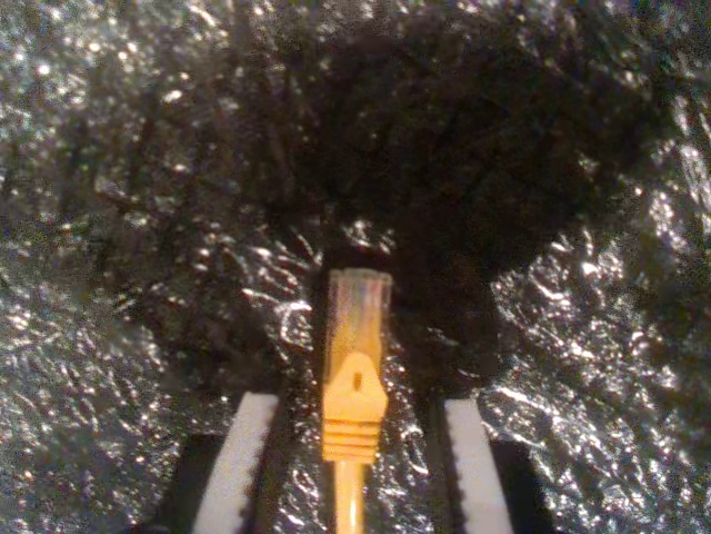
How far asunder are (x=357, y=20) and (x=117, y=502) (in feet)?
0.37

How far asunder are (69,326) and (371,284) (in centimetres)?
5.9

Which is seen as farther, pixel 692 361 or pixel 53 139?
pixel 692 361

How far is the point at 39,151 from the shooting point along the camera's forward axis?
11.7 centimetres

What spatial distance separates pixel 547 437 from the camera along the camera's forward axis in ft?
0.48

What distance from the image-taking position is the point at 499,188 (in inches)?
4.82

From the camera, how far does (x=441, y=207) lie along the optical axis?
12.4 cm

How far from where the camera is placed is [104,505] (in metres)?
0.15

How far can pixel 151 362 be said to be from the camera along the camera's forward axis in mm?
136

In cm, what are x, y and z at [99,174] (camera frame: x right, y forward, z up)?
(-4.6, 11.9, 1.6)

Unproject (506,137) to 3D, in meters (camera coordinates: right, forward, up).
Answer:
(0.025, 0.119, 0.022)

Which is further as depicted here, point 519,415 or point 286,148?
point 519,415

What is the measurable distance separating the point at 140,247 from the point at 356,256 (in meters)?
0.04

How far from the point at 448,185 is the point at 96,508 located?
10.5 cm

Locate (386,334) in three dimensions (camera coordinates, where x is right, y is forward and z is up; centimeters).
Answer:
(0.4, 12.9, -1.3)

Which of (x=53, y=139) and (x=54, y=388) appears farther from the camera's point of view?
(x=54, y=388)

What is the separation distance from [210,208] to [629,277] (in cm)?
8.0

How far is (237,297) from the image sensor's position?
13.0 cm

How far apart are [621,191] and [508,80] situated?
3.0 cm

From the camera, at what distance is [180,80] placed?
4.45 inches

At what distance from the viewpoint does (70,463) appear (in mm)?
145
